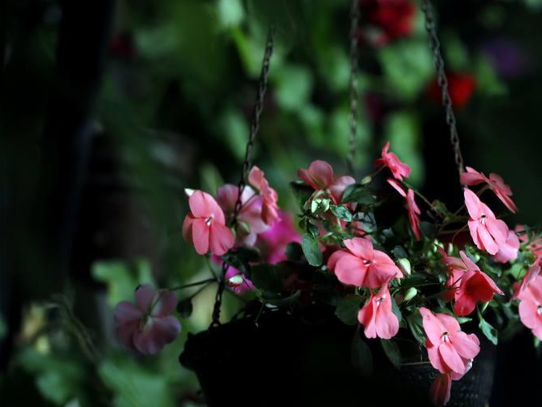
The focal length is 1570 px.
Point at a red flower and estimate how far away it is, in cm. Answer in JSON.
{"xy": [467, 285], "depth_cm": 138.0}
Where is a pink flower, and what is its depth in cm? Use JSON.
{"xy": [447, 351], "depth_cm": 135.0}
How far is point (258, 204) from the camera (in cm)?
159.1
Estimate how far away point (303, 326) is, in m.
1.437
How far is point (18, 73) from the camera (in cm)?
79.5
